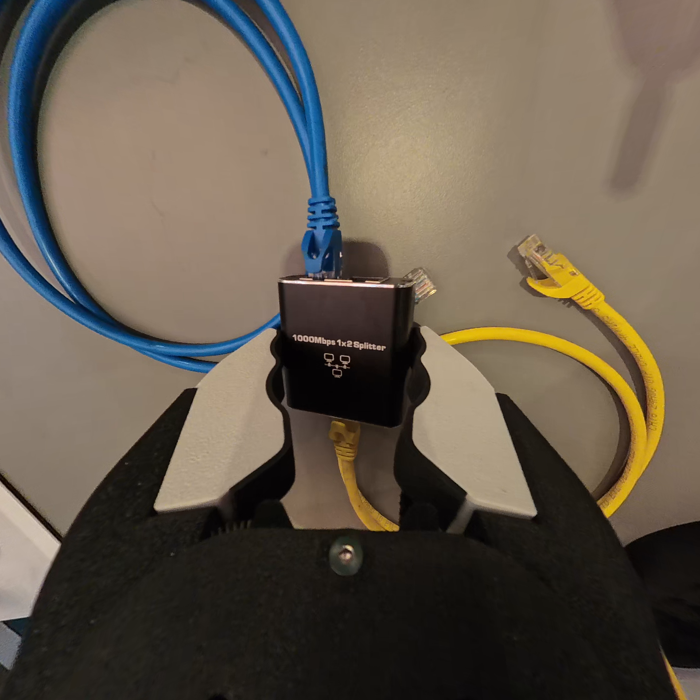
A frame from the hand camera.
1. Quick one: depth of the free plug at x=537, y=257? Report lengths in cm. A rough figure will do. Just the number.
12
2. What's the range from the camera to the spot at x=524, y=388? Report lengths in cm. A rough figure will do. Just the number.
15
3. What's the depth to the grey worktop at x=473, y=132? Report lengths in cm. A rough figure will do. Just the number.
11
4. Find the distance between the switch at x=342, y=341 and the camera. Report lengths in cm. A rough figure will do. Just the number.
11
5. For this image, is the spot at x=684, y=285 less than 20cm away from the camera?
Yep.
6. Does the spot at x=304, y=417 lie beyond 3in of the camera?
Yep.
